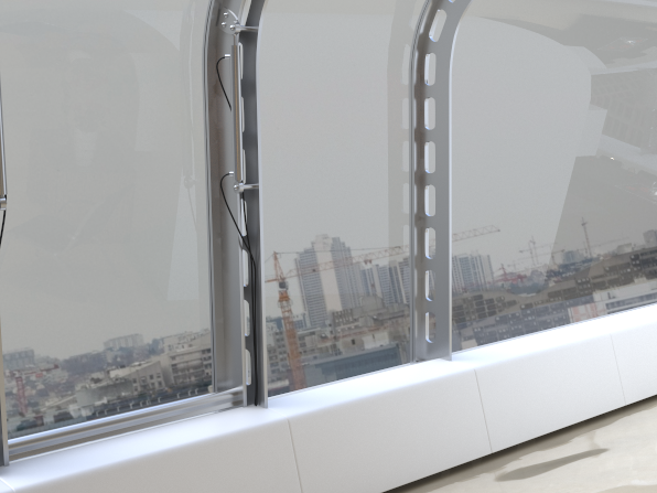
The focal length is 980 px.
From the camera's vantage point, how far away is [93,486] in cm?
485

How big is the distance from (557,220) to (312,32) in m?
2.82

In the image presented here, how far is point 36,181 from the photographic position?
5110mm

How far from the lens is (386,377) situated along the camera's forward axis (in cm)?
632

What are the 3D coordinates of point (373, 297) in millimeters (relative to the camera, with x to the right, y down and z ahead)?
(304, 343, 6605)

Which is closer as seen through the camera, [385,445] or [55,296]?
[55,296]

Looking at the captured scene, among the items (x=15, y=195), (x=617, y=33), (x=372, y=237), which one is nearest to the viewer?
(x=15, y=195)

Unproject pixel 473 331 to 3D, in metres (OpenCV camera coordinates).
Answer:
(1.09, 0.64, 7.26)

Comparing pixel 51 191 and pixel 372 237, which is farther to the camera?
pixel 372 237

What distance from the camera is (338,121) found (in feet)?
20.6

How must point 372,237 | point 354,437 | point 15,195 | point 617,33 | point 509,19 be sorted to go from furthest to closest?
1. point 617,33
2. point 509,19
3. point 372,237
4. point 354,437
5. point 15,195

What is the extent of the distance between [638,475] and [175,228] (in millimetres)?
2867

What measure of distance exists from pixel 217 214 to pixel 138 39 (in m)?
1.08

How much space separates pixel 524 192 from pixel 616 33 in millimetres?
1619

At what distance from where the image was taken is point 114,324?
5.45m

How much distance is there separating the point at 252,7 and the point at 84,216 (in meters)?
1.46

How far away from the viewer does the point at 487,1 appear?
6.74 m

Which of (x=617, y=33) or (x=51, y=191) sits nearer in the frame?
(x=51, y=191)

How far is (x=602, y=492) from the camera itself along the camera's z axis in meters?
4.80

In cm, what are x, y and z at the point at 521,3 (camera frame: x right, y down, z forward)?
(139, -175, 695)

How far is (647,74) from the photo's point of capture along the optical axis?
8.34 meters

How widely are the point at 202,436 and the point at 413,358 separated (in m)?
2.05

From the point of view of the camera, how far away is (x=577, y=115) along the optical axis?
7.79 m
